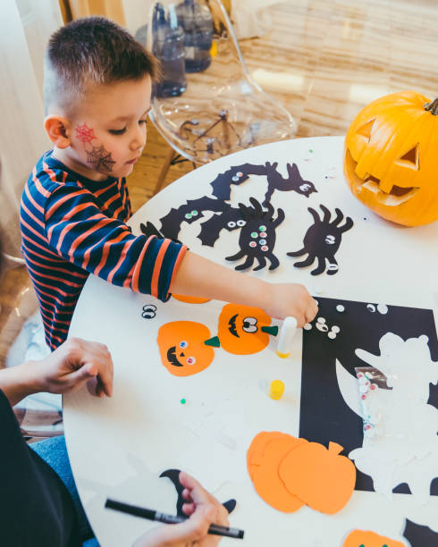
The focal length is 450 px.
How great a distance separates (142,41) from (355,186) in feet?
6.13

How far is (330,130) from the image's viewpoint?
2324 millimetres

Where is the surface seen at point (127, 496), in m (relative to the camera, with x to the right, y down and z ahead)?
(-0.11, 0.27, 0.55)

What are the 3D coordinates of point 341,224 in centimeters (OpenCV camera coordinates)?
(25, -10, 93)

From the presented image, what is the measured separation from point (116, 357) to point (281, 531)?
1.06 feet

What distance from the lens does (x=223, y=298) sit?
0.75m

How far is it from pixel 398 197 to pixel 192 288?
1.49ft

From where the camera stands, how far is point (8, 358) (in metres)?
1.06

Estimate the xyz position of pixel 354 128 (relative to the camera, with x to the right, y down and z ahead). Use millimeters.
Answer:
(272, -292, 914)

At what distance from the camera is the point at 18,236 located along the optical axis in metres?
1.63

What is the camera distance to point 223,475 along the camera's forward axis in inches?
22.7

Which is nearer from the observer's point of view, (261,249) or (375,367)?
(375,367)

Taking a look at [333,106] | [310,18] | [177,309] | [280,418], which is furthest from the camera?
[310,18]

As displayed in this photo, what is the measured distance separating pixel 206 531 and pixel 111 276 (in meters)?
0.39

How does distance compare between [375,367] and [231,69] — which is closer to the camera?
[375,367]

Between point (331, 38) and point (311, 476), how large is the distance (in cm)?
310

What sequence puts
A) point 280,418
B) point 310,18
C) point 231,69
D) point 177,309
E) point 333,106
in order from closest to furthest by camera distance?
point 280,418 < point 177,309 < point 231,69 < point 333,106 < point 310,18

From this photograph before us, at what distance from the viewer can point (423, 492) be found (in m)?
0.58

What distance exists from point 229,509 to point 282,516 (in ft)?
0.21

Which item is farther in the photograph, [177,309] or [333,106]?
[333,106]

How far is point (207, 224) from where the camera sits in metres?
0.90

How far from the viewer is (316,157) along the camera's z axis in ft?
3.51

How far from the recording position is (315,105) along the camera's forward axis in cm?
249
